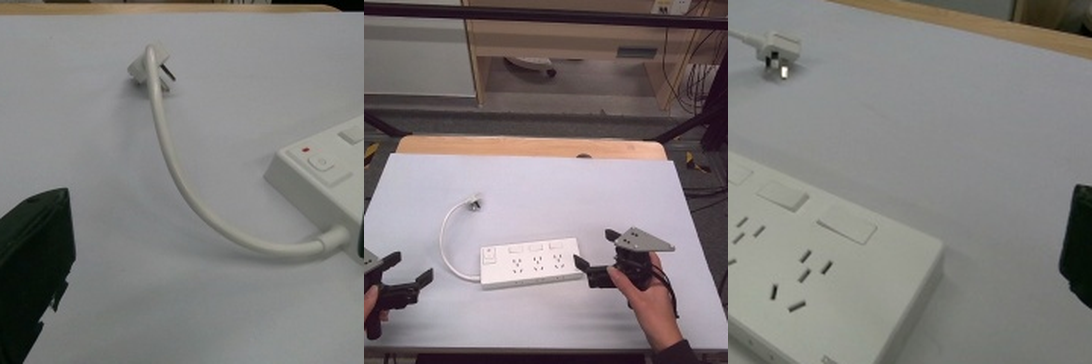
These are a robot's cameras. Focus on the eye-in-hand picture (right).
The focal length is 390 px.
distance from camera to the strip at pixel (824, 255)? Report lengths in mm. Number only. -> 187
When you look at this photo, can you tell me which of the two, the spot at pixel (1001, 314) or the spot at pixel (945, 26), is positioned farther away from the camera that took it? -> spot at pixel (945, 26)
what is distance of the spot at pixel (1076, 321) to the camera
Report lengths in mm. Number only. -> 196
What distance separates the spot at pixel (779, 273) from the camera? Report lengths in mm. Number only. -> 179
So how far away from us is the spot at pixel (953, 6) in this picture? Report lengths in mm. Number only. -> 1465
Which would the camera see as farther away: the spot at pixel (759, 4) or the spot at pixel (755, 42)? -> spot at pixel (759, 4)
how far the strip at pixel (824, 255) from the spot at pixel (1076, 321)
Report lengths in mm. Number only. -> 121
